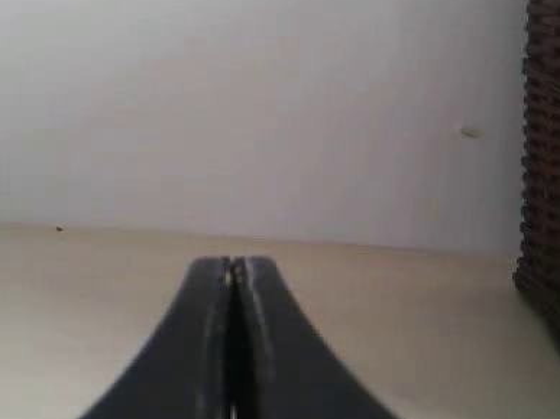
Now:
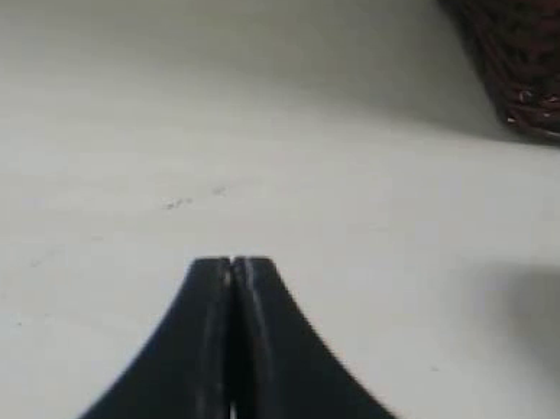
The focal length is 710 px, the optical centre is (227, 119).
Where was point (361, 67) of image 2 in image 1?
[451, 372]
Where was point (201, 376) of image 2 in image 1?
on the gripper
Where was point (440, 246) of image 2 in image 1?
out of view
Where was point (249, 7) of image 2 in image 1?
[335, 304]
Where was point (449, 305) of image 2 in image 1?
out of view
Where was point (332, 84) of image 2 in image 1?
[423, 392]
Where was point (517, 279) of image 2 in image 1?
out of view
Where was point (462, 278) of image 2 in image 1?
out of view
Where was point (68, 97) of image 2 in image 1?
hidden
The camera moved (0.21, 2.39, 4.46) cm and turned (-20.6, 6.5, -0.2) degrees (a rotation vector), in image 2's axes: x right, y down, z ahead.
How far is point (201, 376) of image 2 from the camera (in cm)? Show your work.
Match in image 1: it moves with the camera, so can't triangulate
Depth: about 8.0 cm
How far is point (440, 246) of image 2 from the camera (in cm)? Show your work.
Match in image 1: out of view, so can't triangulate
Depth: about 36.6 cm
